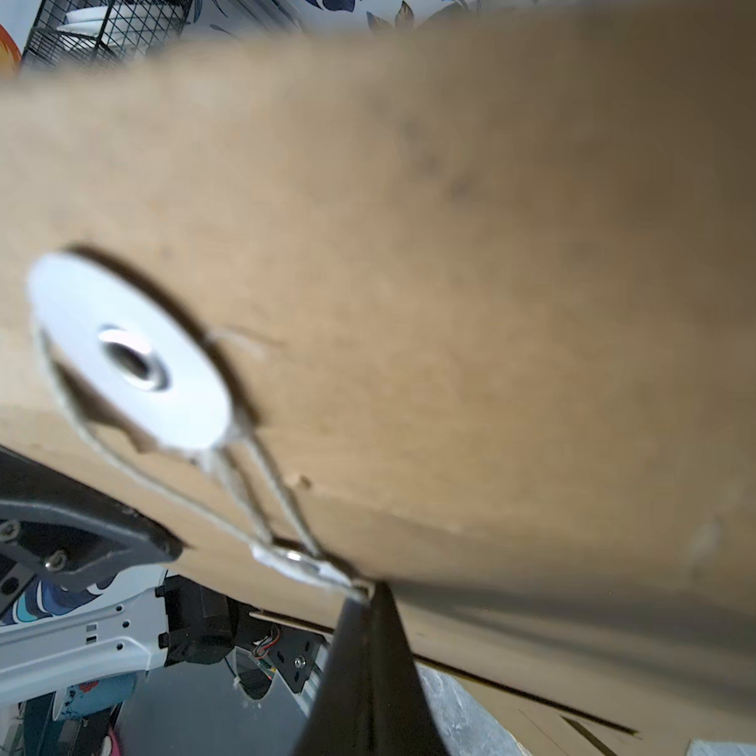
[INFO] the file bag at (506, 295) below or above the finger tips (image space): above
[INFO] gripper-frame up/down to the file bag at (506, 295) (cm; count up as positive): 7.8
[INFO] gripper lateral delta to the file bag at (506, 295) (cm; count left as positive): -1.0
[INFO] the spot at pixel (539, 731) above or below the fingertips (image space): below
